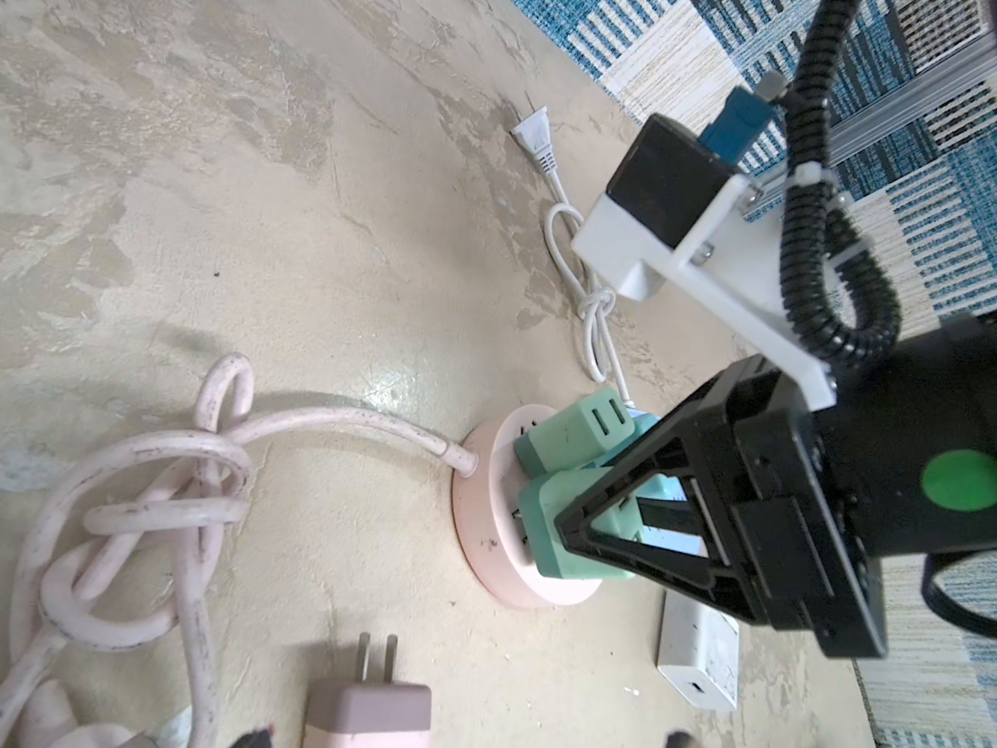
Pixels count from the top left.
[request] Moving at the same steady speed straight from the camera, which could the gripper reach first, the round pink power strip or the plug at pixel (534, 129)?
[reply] The round pink power strip
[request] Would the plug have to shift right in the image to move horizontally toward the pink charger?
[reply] No
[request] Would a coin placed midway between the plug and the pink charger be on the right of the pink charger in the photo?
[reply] Yes
